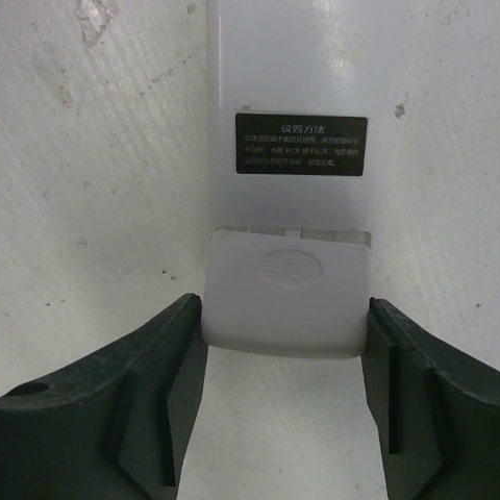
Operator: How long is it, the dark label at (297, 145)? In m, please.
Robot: About 0.036 m
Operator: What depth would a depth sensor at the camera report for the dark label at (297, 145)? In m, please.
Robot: About 0.127 m
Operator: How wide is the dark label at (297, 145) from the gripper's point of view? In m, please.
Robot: About 0.016 m
